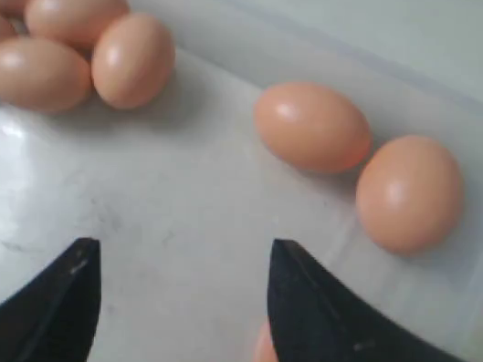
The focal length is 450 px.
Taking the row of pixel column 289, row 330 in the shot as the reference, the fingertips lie above it.
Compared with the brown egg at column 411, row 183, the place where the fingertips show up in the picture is lower.
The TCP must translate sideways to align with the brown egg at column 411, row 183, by 0.094m to the right.
